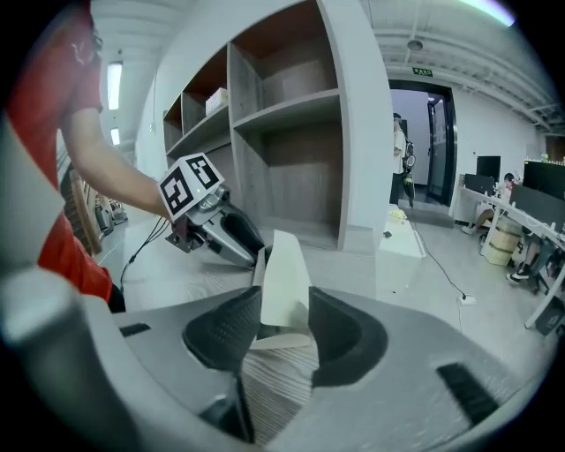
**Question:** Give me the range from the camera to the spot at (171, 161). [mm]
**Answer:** about 582 mm

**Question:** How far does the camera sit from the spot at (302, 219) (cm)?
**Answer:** about 42.1 cm

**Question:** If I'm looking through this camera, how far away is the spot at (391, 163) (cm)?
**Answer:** about 24.0 cm

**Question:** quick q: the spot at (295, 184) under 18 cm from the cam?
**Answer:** nope

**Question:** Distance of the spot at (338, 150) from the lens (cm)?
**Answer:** about 29.1 cm

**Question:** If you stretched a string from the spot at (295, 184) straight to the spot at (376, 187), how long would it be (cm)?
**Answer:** about 22.4 cm

